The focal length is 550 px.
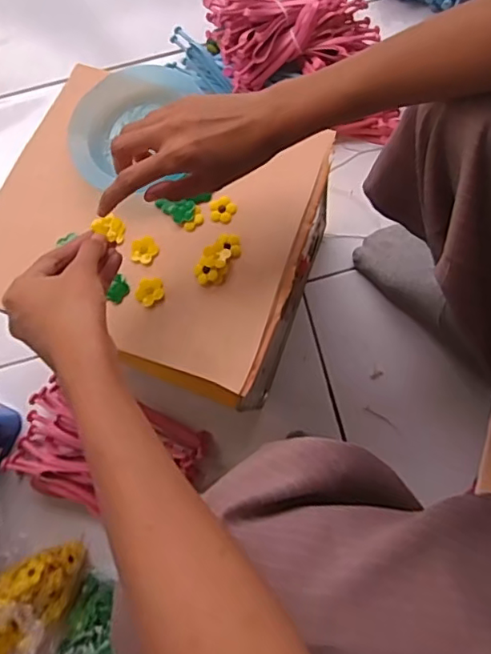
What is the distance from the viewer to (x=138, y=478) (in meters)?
0.303

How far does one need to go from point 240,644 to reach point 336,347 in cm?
44.8

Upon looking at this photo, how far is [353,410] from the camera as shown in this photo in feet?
2.238

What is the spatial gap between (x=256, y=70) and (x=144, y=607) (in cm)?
61.8

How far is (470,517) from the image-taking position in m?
0.431

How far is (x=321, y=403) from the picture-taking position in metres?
0.687

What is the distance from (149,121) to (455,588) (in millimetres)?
344

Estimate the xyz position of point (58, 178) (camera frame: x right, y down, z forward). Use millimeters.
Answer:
(-179, -148, 519)

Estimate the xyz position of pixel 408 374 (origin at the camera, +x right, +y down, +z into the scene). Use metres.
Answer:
(0.193, 0.040, 0.677)

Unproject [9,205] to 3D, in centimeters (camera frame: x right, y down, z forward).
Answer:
(-21.8, -12.0, 51.1)

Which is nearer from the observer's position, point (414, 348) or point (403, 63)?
point (403, 63)

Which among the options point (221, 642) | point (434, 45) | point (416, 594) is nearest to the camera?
point (221, 642)

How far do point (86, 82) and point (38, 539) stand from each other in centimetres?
49.8

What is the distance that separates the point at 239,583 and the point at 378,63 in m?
0.289

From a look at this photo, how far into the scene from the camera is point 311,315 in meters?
0.696

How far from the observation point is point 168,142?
35.3 centimetres

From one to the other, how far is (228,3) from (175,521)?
60.4cm

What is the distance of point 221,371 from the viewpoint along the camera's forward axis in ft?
1.509

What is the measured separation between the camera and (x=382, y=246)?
676mm

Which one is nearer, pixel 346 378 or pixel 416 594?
pixel 416 594

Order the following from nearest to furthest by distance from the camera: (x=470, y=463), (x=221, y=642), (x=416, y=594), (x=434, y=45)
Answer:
(x=221, y=642)
(x=434, y=45)
(x=416, y=594)
(x=470, y=463)

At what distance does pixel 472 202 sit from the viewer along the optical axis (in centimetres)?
34.7

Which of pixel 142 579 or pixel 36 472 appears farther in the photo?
pixel 36 472
